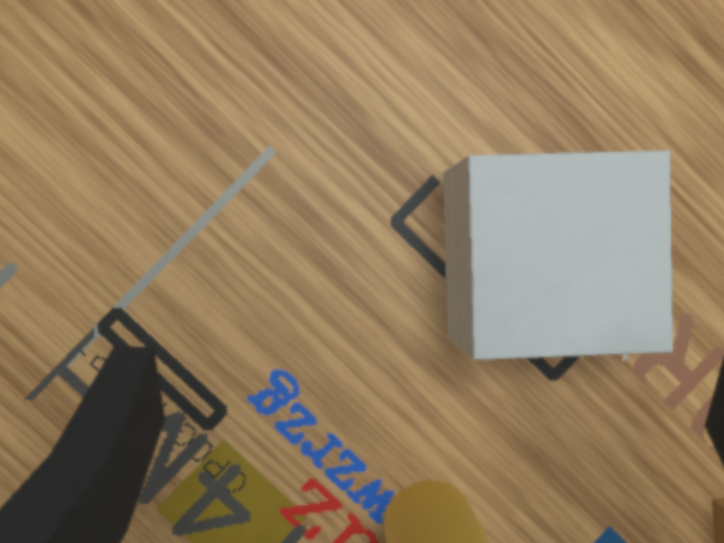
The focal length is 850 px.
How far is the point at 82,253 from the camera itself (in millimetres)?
251

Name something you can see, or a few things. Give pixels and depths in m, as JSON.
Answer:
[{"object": "cube", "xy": [559, 255], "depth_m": 0.205}]

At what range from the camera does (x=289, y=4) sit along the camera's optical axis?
0.821 ft

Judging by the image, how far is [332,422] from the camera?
0.255 metres

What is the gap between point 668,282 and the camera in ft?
0.676

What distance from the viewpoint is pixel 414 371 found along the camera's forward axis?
0.836 feet

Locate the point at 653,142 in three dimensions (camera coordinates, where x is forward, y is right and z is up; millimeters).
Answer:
(255, 88, 39)

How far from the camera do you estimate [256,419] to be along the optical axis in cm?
25.4

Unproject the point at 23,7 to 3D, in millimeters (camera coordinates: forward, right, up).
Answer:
(248, -97, 76)

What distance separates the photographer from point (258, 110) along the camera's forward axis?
251 millimetres

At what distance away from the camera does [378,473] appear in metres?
0.256
